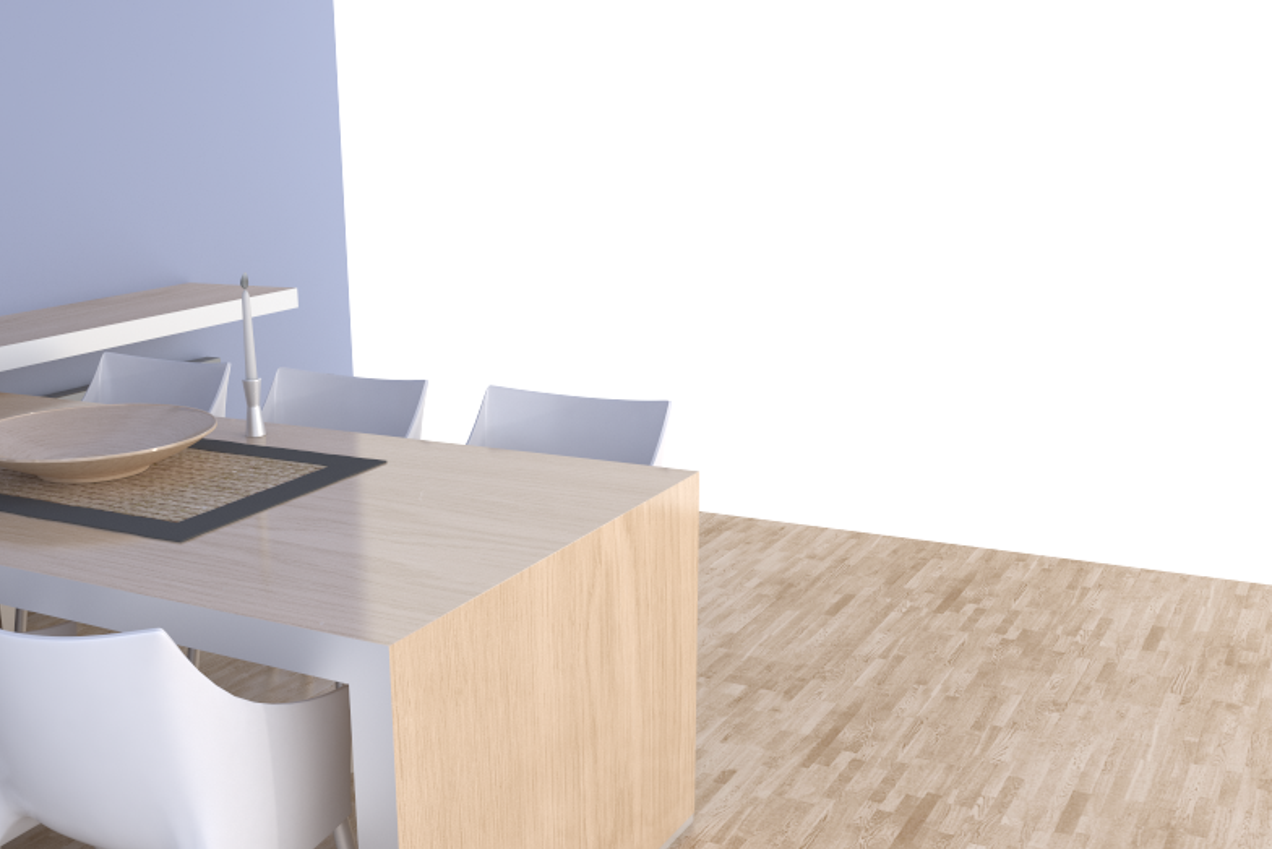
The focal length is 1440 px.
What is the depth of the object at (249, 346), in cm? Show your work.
Opposite edges: (245, 275), (255, 438)
Real size ~ 34.5 cm
Size in pixels = sqrt((255 - 245)**2 + (438 - 275)**2) = 163 px
Depth = focal length * real size / size in pixels = 1440 * 34.5 / 163 = 304.8 cm
